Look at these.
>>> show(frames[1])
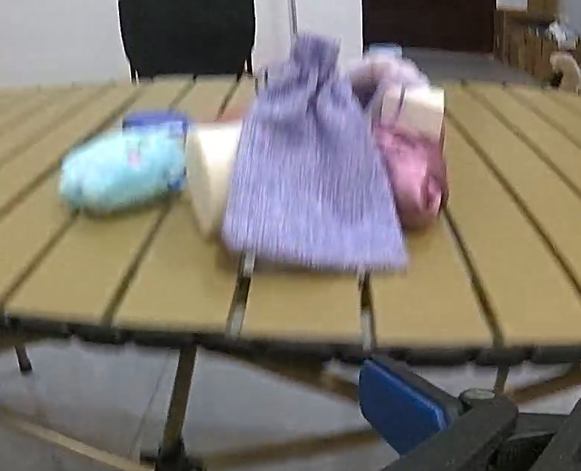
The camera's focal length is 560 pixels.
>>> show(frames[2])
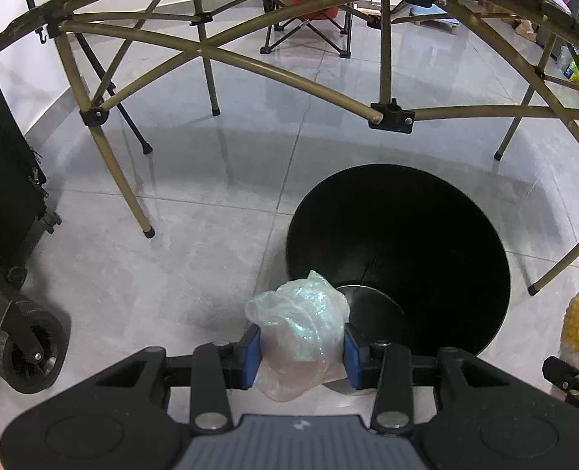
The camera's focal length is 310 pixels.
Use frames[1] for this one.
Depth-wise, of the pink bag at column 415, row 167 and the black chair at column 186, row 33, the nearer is the pink bag.
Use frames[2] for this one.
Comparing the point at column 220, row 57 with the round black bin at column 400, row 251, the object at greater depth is the round black bin at column 400, row 251.
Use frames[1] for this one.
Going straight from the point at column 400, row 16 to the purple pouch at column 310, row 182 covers 397.3 centimetres.
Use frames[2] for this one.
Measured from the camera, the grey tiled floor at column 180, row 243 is 58.9 centimetres away.
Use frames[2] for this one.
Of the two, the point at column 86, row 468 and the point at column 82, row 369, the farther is the point at column 82, row 369.
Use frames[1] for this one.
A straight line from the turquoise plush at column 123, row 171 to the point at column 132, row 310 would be 11.5 centimetres long.
